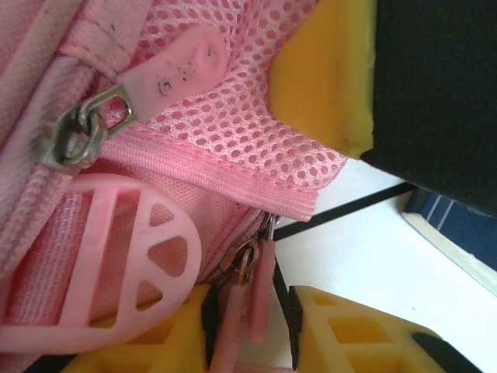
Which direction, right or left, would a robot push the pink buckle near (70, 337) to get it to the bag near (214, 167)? right
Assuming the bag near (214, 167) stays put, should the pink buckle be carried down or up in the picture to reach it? up
